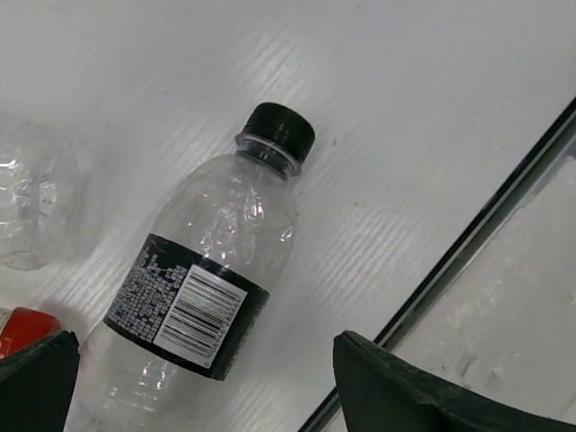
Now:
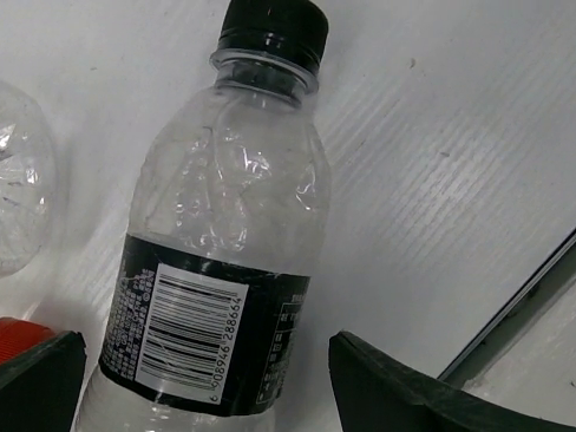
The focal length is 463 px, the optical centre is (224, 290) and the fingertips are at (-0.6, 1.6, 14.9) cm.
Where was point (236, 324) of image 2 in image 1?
[233, 316]
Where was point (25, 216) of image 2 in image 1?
[52, 226]
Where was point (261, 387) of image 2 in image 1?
[230, 363]
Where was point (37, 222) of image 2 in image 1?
[59, 232]
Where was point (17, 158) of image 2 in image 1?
[55, 182]
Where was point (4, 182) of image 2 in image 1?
[41, 199]
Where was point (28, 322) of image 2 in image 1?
[41, 313]
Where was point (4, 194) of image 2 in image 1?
[40, 208]
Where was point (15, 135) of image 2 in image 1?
[56, 165]
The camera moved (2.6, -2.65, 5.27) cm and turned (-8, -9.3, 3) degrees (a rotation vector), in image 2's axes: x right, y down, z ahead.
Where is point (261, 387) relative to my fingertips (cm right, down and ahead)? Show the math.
Same point in image 1: (230, 363)
Lens distortion: small
With the camera's turn undone = (230, 363) rotated by (8, 9.3, -3) degrees = (308, 296)
Parallax in y = 296 - 387 = -91 px
Pixels from centre = 296 - 290 = 6 px
Depth = (focal length · move down - pixels from centre · move ahead) / parallax = (463 · (-2.65) - 6 · 5.27) / (-91) = (-1226.95 - 31.62) / (-91) = -1258.57 / (-91) = 13.8 cm
Right of the camera = (x - centre x) · depth / focal length = (261 - 224) · 13.8 / 463 = 1.1 cm
Down from the camera = (y - centre y) · depth / focal length = (387 - 290) · 13.8 / 463 = 2.9 cm
Offset = (right, down, depth) - fingertips = (1.1, 2.9, 13.8) - (-0.6, 1.6, 14.9) = (1.7, 1.3, -1.1) cm
Between the fingers? yes
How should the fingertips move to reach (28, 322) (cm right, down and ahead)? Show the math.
Same point in image 1: (41, 313)
Lens distortion: small
With the camera's turn undone = (41, 313) rotated by (8, 9.3, -3) degrees = (123, 256)
Parallax in x = 123 - 28 = 95 px
Pixels from centre = 123 - 224 = -101 px
Depth = (focal length · move right - pixels from centre · move ahead) / parallax = (463 · 2.6 - (-101) · 5.27) / 95 = (1203.8 - (-532.27)) / 95 = 1736.07 / 95 = 18.3 cm
Right of the camera = (x - centre x) · depth / focal length = (28 - 224) · 18.3 / 463 = -7.7 cm
Down from the camera = (y - centre y) · depth / focal length = (322 - 290) · 18.3 / 463 = 1.3 cm
Offset = (right, down, depth) - fingertips = (-7.7, 1.3, 18.3) - (-0.6, 1.6, 14.9) = (-7.1, -0.3, 3.4) cm
Between the fingers? no
